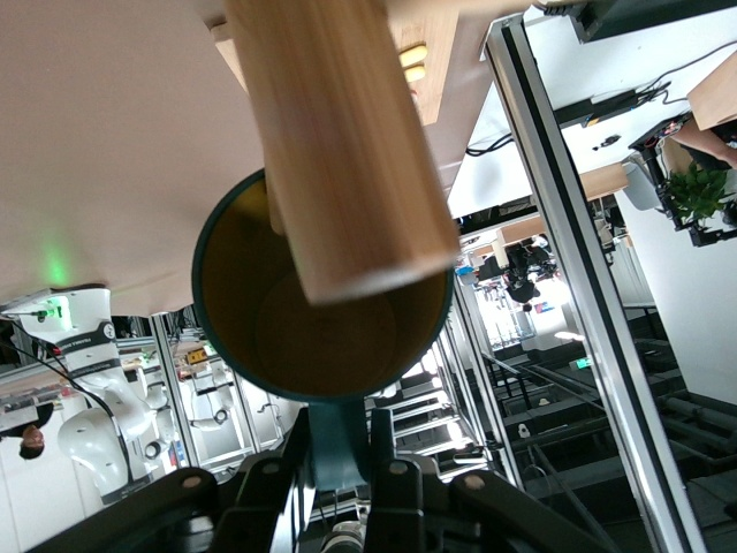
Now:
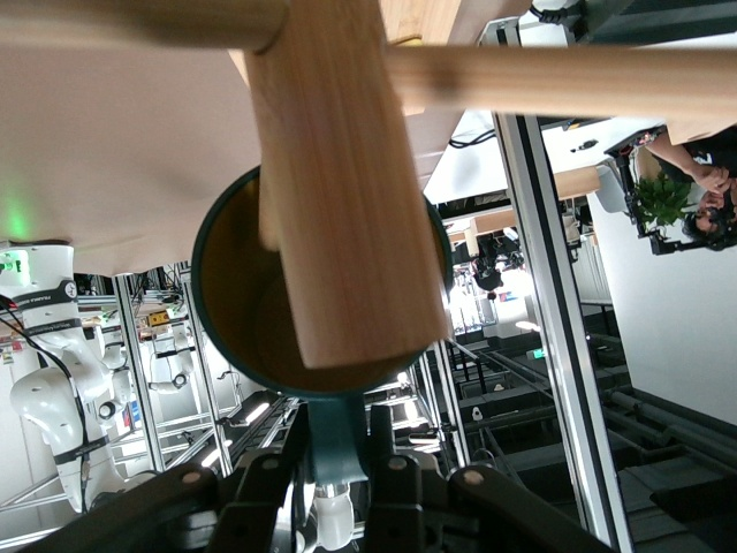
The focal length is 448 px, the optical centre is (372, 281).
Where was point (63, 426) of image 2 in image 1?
[109, 466]
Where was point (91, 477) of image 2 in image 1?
hidden
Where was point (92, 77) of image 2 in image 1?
[112, 118]
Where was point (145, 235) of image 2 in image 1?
[176, 272]
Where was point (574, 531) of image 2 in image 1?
on the gripper
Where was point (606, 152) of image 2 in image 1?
[630, 147]
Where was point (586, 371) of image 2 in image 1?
[636, 373]
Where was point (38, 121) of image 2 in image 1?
[66, 167]
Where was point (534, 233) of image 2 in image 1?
[562, 228]
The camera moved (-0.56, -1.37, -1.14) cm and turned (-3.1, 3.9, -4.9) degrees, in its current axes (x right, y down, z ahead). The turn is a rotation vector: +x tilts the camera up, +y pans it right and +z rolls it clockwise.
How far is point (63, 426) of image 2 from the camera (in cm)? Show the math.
Same point in image 1: (109, 466)
Lens distortion: small
Corrected for the turn = (109, 466) rotated by (3.1, -3.9, 4.9) degrees = (58, 421)
Parallax in x = 58 - 63 = -5 px, too small to triangulate
Depth by eye ~ 99.1 cm
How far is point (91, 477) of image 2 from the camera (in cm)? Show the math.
Same point in image 1: hidden, so can't triangulate
Depth by eye ~ 104.6 cm
